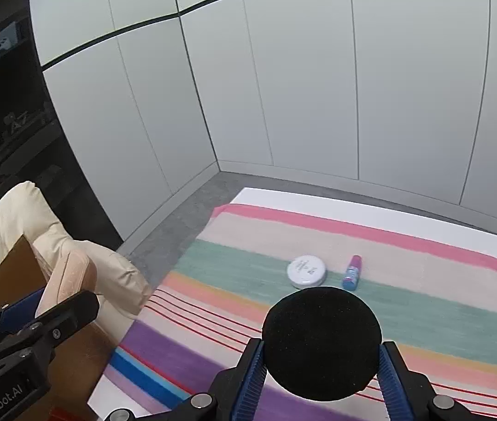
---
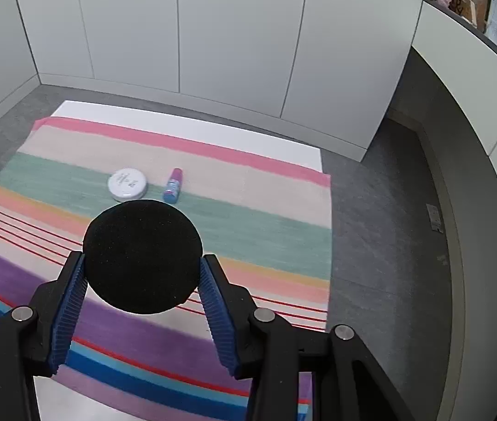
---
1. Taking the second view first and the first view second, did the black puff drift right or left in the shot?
right
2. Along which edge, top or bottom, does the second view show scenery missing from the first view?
bottom
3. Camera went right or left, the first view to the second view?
right
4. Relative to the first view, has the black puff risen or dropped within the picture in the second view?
risen
